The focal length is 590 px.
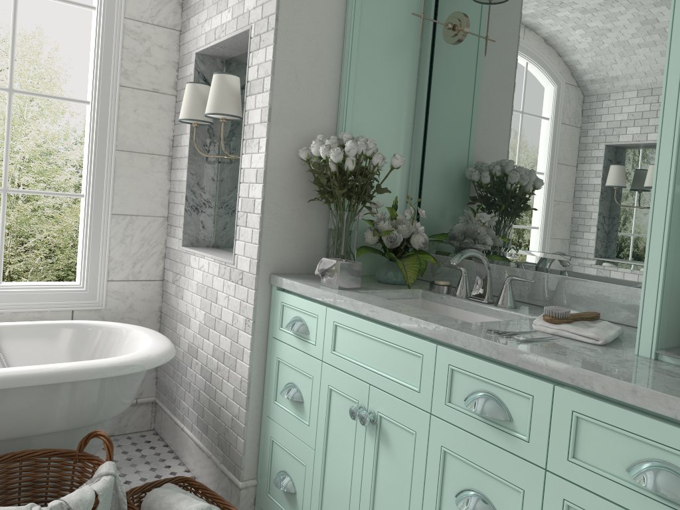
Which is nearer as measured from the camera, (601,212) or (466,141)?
(601,212)

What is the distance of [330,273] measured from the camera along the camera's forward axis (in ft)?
7.69

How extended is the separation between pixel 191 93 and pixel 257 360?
1.43 m

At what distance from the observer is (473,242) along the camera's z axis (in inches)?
103

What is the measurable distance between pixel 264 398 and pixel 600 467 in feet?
5.29

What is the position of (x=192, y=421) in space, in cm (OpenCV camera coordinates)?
(-78, 101, 310)

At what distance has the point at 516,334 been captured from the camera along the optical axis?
1.70m

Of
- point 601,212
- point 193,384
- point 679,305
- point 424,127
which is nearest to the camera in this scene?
point 679,305

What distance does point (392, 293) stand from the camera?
243 cm

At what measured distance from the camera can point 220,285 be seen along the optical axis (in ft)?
9.46

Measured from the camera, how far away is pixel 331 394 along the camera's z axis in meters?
2.21

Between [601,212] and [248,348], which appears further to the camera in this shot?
[248,348]

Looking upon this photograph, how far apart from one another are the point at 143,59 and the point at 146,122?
14.2 inches

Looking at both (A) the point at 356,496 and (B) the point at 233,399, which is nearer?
(A) the point at 356,496

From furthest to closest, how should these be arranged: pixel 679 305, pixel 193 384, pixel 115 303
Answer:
1. pixel 115 303
2. pixel 193 384
3. pixel 679 305

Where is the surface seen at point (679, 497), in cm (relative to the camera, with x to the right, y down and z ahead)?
(67, 52, 115)

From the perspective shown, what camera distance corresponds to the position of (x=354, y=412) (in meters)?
2.00

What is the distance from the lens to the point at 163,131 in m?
3.50

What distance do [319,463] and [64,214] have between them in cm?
683

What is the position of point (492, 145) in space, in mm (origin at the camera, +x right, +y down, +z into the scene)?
(658, -365, 2539)

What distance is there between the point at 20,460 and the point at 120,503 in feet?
1.37

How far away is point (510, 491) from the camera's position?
1.52m

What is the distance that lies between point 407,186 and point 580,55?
1031 millimetres
